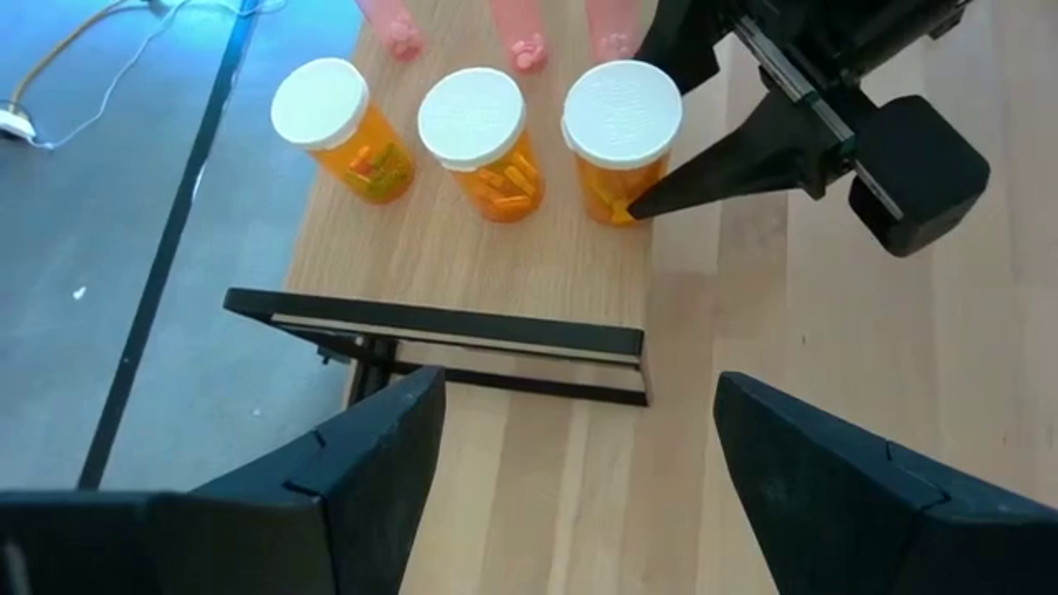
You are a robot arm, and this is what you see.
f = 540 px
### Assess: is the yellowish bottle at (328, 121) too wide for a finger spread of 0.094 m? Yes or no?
no

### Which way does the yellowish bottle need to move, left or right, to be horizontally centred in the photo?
right

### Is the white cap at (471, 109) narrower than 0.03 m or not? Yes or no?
no

